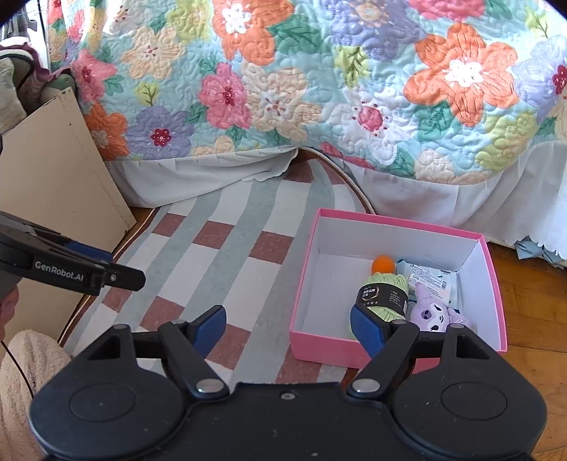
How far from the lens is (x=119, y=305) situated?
44.2cm

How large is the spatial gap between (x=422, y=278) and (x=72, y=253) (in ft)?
1.49

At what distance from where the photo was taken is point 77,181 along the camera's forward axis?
405 millimetres

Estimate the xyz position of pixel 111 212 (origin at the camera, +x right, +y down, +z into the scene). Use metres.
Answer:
(-0.415, -0.087, 0.517)

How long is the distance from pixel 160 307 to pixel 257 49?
18.46 inches

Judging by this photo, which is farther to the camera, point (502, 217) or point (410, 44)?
point (502, 217)

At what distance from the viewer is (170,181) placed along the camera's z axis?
23.06 inches

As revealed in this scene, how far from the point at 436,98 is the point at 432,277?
286 mm

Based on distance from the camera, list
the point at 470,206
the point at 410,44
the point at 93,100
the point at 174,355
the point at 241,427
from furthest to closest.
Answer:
the point at 93,100
the point at 470,206
the point at 410,44
the point at 174,355
the point at 241,427

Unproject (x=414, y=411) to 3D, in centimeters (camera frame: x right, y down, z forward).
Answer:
(2.8, 3.5, 4.5)

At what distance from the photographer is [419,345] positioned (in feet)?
0.27

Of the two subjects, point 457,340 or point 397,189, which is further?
point 397,189

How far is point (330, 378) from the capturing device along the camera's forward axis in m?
0.34

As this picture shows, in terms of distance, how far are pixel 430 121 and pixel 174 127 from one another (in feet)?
1.67

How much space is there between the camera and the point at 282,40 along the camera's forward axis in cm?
30.1

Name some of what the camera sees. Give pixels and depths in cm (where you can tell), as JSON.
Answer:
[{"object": "purple plush toy", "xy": [434, 312], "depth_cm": 31.4}, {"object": "orange ball", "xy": [383, 264], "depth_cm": 41.7}, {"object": "green yarn ball", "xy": [385, 294], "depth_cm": 34.0}, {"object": "beige panel", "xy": [53, 170]}, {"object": "white packet", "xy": [431, 282]}, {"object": "pink box", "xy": [312, 284]}]

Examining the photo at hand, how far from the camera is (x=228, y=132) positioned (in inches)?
20.66

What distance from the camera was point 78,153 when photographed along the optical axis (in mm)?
390
